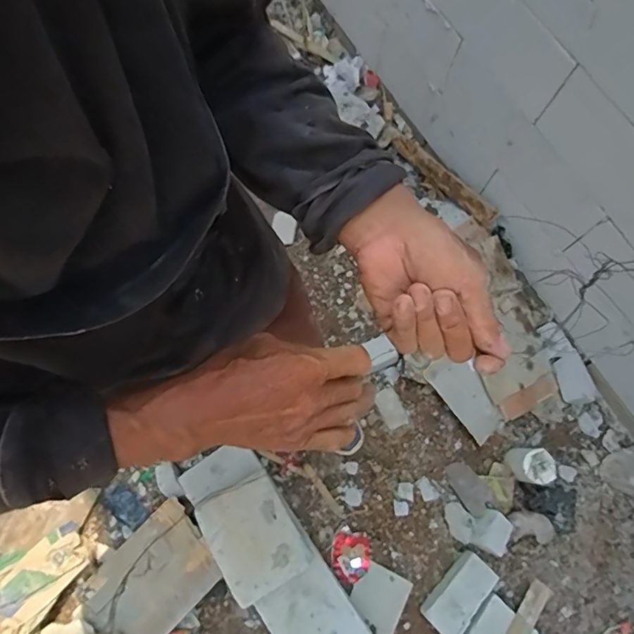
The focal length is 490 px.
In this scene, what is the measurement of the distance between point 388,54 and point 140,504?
1496mm

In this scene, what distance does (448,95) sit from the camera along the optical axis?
1381mm

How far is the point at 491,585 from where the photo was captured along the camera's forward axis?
48.07 inches

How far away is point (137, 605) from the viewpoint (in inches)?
46.17

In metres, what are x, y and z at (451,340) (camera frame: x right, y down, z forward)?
(0.102, 0.018, 0.371)

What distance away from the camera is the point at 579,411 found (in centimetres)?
143.3

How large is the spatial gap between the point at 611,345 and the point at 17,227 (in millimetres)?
1422

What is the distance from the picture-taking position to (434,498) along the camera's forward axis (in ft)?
4.289

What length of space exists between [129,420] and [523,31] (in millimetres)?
1166

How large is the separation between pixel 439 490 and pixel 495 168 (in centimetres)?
89.3

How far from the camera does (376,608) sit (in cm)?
121.8

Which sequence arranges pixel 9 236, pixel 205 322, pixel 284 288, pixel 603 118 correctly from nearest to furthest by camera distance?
pixel 9 236
pixel 205 322
pixel 284 288
pixel 603 118

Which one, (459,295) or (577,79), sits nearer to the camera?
(459,295)

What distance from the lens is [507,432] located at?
1376 mm

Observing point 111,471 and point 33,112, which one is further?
point 111,471

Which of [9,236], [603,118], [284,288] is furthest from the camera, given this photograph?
[603,118]

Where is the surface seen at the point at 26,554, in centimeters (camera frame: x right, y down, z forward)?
(-70.9, 58.0, 119.5)

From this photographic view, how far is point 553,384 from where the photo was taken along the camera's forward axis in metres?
1.424

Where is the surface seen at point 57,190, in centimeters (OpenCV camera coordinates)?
(-11.8, -5.8, 22.4)

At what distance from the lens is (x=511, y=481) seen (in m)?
1.301

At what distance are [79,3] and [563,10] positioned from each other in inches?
43.58

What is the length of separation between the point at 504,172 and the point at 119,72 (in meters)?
1.315

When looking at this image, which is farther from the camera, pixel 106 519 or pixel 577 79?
pixel 106 519
